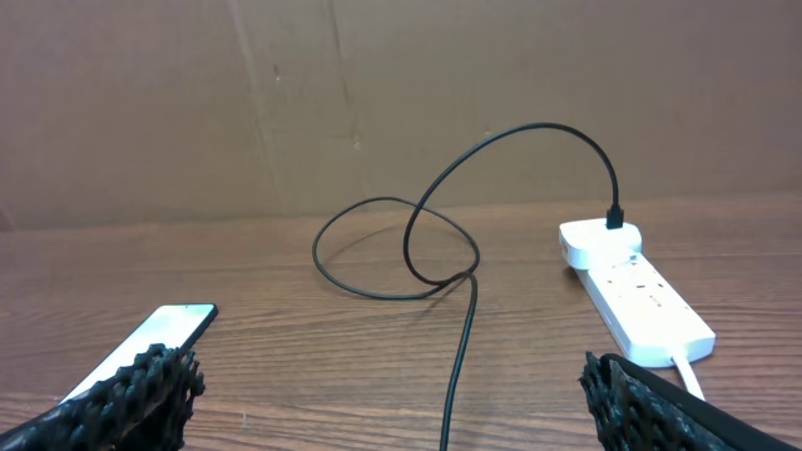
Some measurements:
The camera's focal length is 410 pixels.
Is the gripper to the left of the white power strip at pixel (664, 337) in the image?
yes
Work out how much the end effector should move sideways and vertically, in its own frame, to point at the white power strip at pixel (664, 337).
right by 7.9 inches, down by 5.3 inches
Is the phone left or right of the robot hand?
left
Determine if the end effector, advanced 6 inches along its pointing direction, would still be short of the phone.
yes
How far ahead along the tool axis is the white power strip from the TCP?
6.7 inches
